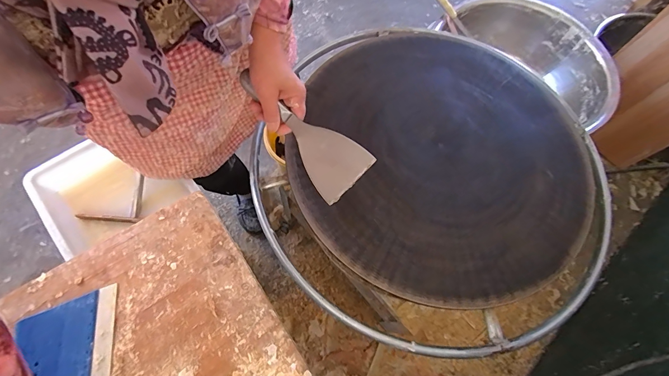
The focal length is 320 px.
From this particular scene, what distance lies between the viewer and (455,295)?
0.499 m

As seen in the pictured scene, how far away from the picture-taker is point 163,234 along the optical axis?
1.759 feet

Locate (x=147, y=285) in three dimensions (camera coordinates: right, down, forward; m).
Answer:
(-0.294, 0.153, 0.501)

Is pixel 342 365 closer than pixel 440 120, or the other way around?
pixel 440 120

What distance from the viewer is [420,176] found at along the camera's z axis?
1.947 feet

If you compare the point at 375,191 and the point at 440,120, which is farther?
the point at 440,120

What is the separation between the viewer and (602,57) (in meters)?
0.930

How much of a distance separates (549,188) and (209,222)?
0.606 meters

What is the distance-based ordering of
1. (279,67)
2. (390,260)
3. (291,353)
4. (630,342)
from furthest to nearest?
(630,342) > (390,260) > (291,353) > (279,67)

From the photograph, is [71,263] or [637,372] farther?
[637,372]

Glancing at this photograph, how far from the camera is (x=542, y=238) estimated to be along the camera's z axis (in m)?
0.539

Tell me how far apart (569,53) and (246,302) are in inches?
46.89

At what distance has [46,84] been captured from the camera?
19.8 cm

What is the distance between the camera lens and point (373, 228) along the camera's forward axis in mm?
542

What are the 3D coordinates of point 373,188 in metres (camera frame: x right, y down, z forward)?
(0.069, 0.001, 0.570)

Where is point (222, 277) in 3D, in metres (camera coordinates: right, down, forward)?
(-0.180, 0.144, 0.511)

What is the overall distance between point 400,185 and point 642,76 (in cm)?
101.7

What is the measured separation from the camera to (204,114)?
1.895 feet

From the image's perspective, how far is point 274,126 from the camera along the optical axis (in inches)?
17.77

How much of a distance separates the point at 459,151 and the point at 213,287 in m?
0.500

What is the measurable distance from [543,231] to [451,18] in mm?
759

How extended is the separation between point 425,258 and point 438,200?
115 millimetres

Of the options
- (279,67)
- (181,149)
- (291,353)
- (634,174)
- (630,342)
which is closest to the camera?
(279,67)
